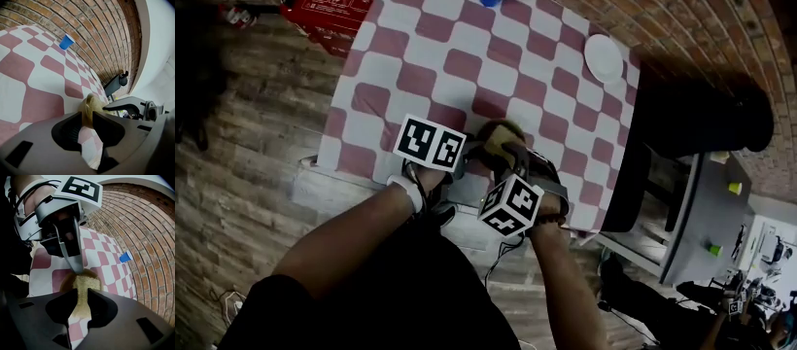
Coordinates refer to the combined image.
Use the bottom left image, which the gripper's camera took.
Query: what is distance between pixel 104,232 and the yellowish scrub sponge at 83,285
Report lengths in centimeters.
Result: 77 centimeters
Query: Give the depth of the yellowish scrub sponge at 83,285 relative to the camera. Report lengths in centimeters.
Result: 12 centimeters
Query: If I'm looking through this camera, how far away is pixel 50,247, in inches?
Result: 4 inches
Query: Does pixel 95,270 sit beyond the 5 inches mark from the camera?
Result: yes
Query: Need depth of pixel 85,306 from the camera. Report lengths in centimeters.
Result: 9 centimeters
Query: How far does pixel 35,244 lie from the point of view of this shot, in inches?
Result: 6 inches
